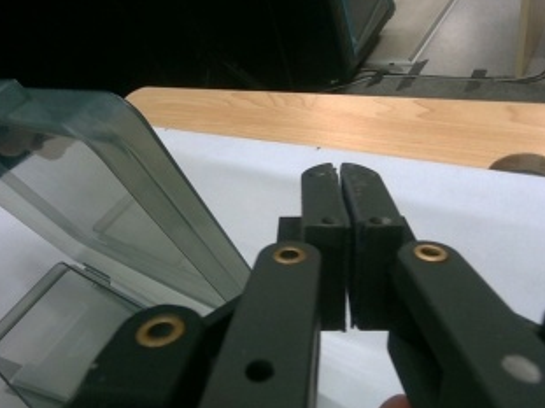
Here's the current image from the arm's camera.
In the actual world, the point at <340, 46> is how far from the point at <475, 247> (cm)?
~134.0 centimeters.
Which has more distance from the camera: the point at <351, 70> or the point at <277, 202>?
The point at <351, 70>.
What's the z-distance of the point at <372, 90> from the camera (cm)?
~156.6 centimeters.
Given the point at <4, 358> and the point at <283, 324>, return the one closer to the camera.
The point at <283, 324>.
